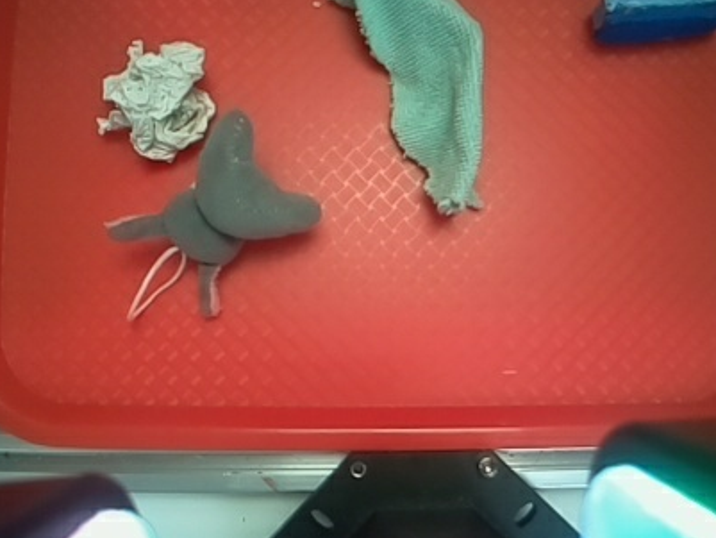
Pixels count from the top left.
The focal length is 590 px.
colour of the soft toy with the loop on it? dark grey
depth of the red textured plastic tray @ (584, 294)
Tell me briefly. Maybe 0.283 m.
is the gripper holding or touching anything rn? No, the gripper isn't holding or touching anything.
Work out how far the pale teal folded cloth @ (424, 63) is from the camera's viewpoint. Tell me briefly. Approximately 0.277 m.
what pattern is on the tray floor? a woven, basket-like pattern
